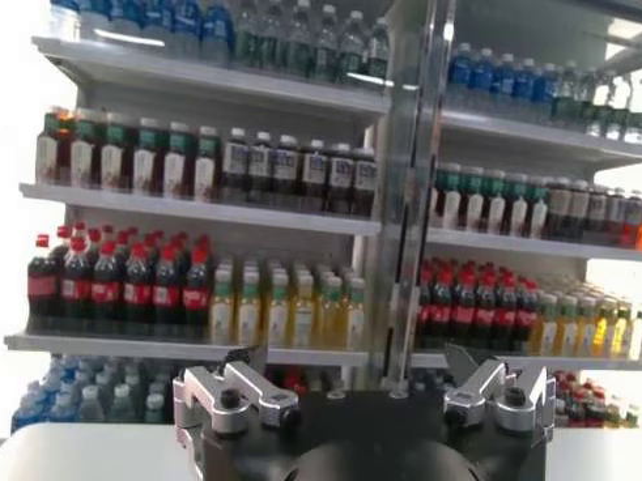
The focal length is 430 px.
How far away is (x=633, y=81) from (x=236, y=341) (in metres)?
1.495

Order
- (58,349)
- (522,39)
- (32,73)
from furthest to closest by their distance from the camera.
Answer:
(522,39), (32,73), (58,349)

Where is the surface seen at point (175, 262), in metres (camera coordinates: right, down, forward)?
(-0.370, 0.055, 1.111)

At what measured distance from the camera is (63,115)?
105.2 centimetres

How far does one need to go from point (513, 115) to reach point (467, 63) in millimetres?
217

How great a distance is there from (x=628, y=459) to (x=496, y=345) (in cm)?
67.5

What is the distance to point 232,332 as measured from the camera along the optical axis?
1132 millimetres

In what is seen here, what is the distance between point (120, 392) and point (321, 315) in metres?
0.539

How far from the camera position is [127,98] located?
1361mm

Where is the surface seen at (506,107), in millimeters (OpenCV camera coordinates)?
(568, -405, 1306)

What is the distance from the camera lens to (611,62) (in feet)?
5.523

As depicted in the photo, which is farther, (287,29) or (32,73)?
(32,73)

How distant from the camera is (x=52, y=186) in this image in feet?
3.366

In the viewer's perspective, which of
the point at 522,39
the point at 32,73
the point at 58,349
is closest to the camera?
the point at 58,349

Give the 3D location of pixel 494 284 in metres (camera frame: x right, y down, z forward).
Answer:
(0.535, 0.135, 1.309)

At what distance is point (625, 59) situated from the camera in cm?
162.3

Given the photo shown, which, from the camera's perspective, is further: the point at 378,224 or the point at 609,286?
the point at 609,286

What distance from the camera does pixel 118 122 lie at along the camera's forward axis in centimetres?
108.7

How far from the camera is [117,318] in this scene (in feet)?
3.552

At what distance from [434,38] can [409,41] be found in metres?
0.113

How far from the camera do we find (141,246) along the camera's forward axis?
110.3 centimetres

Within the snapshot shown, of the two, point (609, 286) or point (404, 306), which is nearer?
point (404, 306)

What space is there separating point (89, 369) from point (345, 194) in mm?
858
